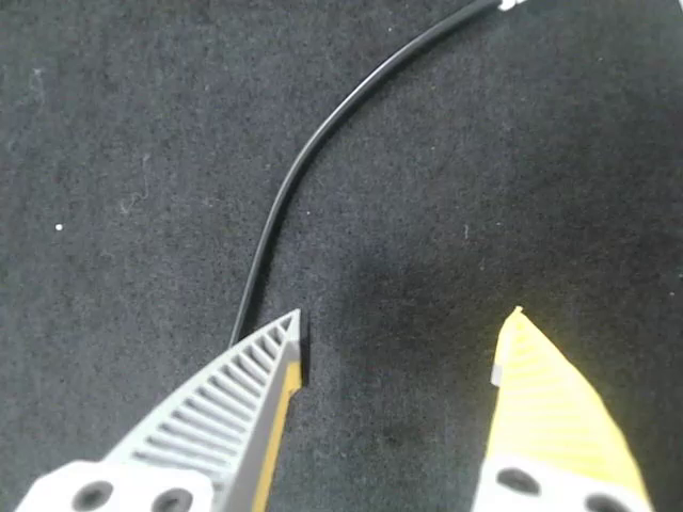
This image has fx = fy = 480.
Q: I'd like the distance from the camera to point (398, 408). Reply in plain English.
A: 14.5 centimeters, roughly.
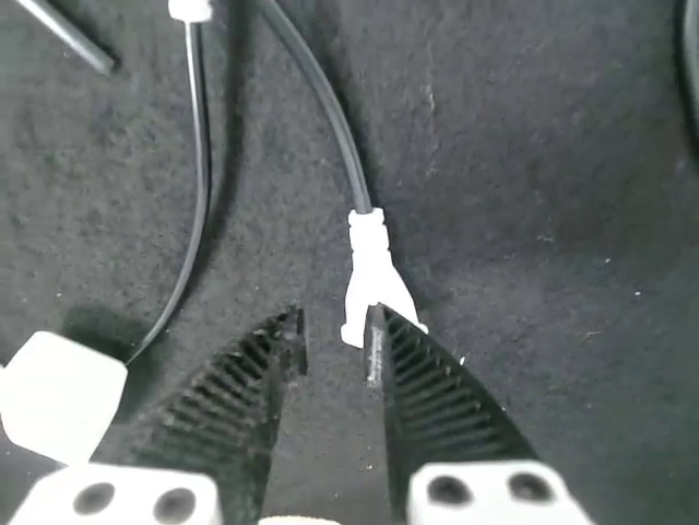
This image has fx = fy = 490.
Q: I'd like the distance from the camera to the white socket block at (60, 394). Reply in plain English.
A: 15.1 centimeters, roughly.
